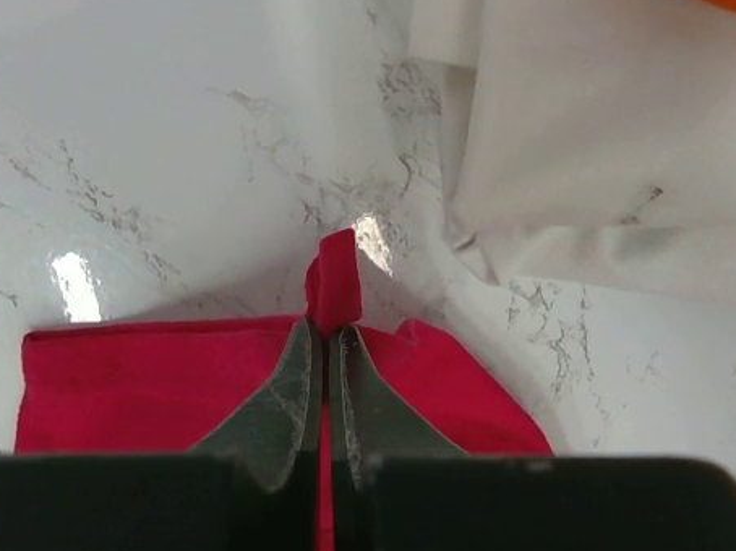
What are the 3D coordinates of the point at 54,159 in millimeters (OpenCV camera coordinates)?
(-101, -37, 198)

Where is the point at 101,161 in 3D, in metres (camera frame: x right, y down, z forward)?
(-0.087, -0.037, 0.200)

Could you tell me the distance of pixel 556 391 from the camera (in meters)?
0.24

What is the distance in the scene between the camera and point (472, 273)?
0.23 meters

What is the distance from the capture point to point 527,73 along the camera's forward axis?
151 millimetres

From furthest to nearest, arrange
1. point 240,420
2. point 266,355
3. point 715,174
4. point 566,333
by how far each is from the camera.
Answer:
1. point 566,333
2. point 266,355
3. point 715,174
4. point 240,420

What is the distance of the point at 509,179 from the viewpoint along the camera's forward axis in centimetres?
15.7

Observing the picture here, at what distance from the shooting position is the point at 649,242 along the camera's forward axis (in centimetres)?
18.9

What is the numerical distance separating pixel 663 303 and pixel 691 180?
0.10m

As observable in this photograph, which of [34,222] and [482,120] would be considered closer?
[482,120]

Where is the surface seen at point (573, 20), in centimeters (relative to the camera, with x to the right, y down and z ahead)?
(4.7, -5.9, 14.5)

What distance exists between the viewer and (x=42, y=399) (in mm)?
215

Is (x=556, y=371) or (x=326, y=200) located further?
(x=556, y=371)

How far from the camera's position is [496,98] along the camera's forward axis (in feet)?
0.50

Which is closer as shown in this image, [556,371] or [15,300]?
[15,300]

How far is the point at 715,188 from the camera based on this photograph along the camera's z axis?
5.95 inches

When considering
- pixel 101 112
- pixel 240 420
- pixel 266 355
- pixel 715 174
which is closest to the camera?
pixel 240 420

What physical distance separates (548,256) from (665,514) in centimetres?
17.4

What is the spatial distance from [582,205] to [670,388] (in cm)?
12.8

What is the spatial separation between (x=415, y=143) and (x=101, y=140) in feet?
0.34

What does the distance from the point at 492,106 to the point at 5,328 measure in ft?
0.57

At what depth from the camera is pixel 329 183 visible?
21.2 cm

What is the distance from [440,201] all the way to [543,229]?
0.131 feet
